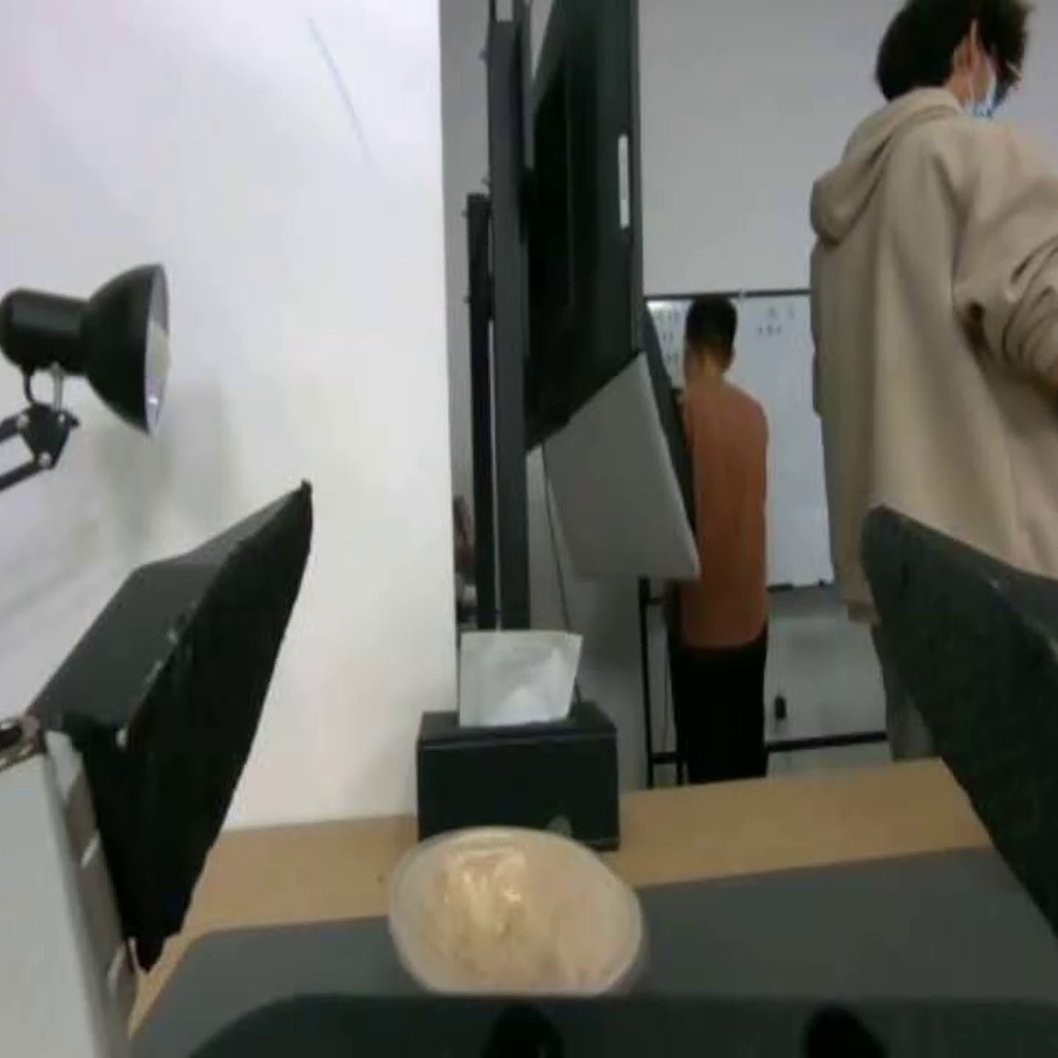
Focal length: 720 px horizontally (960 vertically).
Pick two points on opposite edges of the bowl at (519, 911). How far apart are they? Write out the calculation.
Physical span ≈ 15.7 cm
Edge pixels: (390, 911), (641, 911)
Span in pixels = 641 − 390 = 251 px
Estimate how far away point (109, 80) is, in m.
0.82
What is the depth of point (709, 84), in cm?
310.5
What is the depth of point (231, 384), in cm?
83.5
